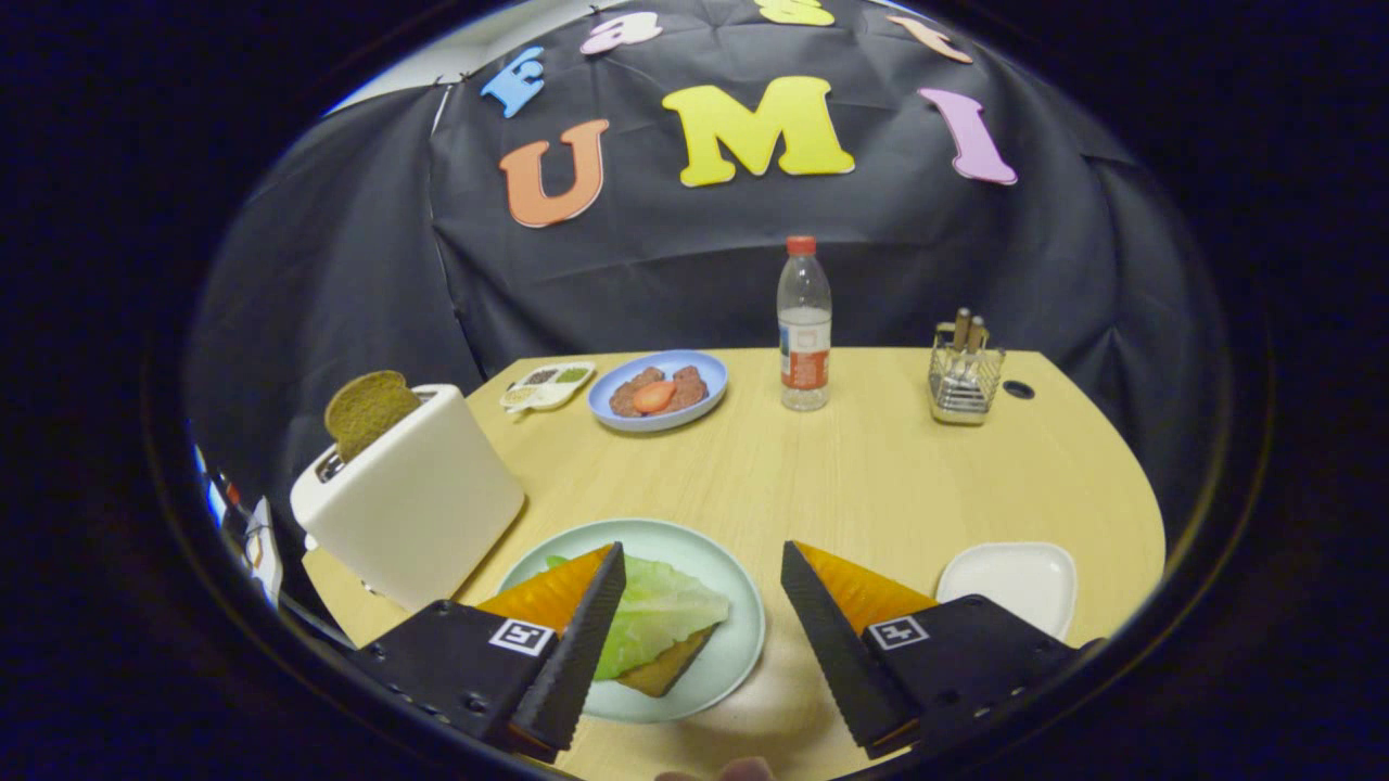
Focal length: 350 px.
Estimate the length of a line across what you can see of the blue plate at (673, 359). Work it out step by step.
True size ≈ 21.2 cm
Edges: (593, 410), (727, 372)
Size in pixels = √((727 − 593)² + (410 − 372)²) = 139 px
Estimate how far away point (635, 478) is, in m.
0.371
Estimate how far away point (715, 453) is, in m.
0.390
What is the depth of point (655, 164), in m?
0.593
